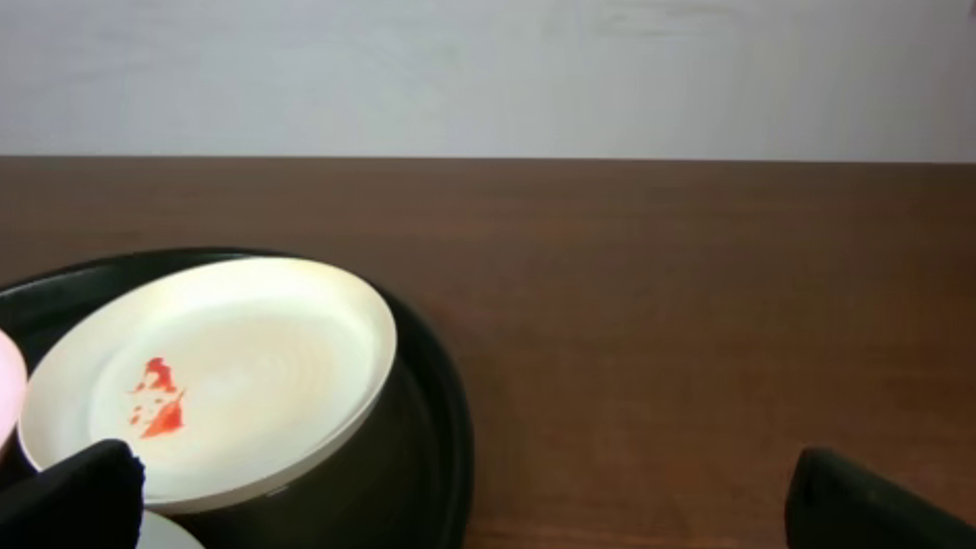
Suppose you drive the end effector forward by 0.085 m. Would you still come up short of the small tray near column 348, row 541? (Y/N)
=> Y
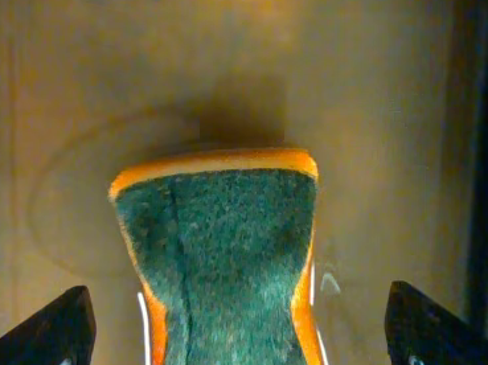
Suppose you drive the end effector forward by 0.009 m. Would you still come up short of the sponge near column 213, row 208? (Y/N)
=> Y
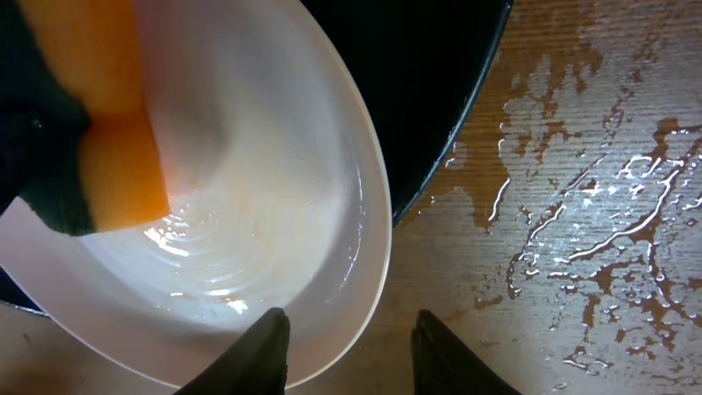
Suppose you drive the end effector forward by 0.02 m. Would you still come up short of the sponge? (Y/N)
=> Y
